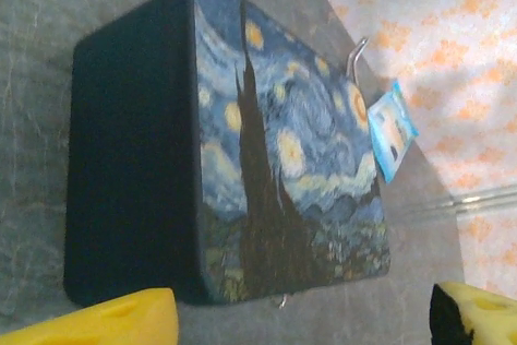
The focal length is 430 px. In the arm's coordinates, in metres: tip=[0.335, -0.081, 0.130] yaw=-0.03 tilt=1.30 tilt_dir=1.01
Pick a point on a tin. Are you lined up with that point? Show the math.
Tin: pixel (232, 147)
Going straight down, the gripper lands at: (2, 337)
Offset right in the picture ≈ 0.019 m
Offset up in the picture ≈ 0.062 m
Picture right, in the arm's axes = (cos(yaw), sin(yaw)) = (cos(-0.03), sin(-0.03)) = (1.000, -0.030)
Picture up, in the arm's axes = (-sin(yaw), cos(yaw)) = (0.030, 1.000)
Move = offset right · picture right + offset up · picture up = 0.019 · (1.000, -0.030) + 0.062 · (0.030, 1.000) = (0.021, 0.061) m
Goal = tip + move = (0.335, -0.081) + (0.021, 0.061) = (0.356, -0.020) m
Length of the move = √(0.021² + 0.061²) = 0.065 m
Lined up (within 0.02 m)? 0.065 ≥ 0.02, so no
